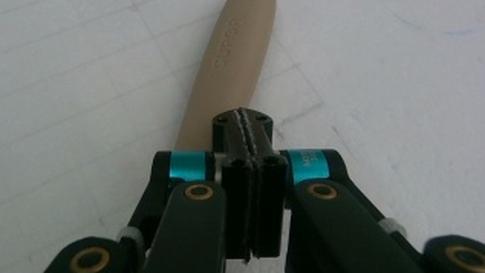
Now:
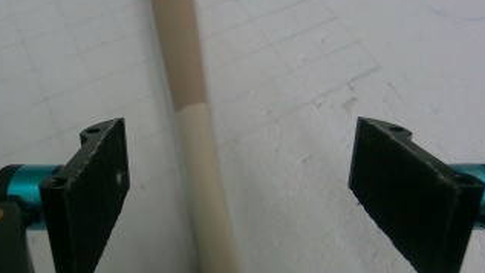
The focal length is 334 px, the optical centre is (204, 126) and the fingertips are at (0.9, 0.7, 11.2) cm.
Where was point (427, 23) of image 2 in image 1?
[393, 39]
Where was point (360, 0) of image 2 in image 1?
[305, 7]
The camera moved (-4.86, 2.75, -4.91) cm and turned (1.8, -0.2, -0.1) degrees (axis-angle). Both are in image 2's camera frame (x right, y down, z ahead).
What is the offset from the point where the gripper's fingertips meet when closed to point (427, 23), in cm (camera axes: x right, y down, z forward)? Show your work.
In image 1: (393, 39)
Lens distortion: small
Without the rotation = (393, 39) rotated by (-1.8, 0.2, 0.1) degrees = (393, 50)
Shift in x = 393 - 427 = -34 px
Pixels from centre = 393 - 204 = 189 px
Depth = (focal length * move right - pixels from centre * move ahead) / shift = (334 * (-4.86) - 189 * (-4.91)) / (-34) = (-1623.24 - (-927.99)) / (-34) = -695.25 / (-34) = 20.4 cm
Right of the camera ≈ 13.8 cm
Down from the camera ≈ -6.4 cm
Offset = (right, down, depth) - fingertips = (13.8, -6.4, 20.4) - (0.9, 0.7, 11.2) = (12.9, -7.1, 9.2) cm
Between the fingers? no
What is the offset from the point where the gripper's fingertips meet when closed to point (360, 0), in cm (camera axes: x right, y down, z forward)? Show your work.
In image 1: (305, 7)
Lens distortion: small
Without the rotation = (305, 7) rotated by (-1.8, 0.2, 0.1) degrees = (305, 19)
Shift in x = 305 - 360 = -55 px
Pixels from centre = 305 - 204 = 101 px
Depth = (focal length * move right - pixels from centre * move ahead) / shift = (334 * (-4.86) - 101 * (-4.91)) / (-55) = (-1623.24 - (-495.91)) / (-55) = -1127.33 / (-55) = 20.5 cm
Right of the camera = (x - centre x) * depth / focal length = (360 - 204) * 20.5 / 334 = 9.6 cm
Down from the camera = (y - centre y) * depth / focal length = (0 - 126) * 20.5 / 334 = -7.7 cm
Offset = (right, down, depth) - fingertips = (9.6, -7.7, 20.5) - (0.9, 0.7, 11.2) = (8.7, -8.4, 9.3) cm
Between the fingers? no
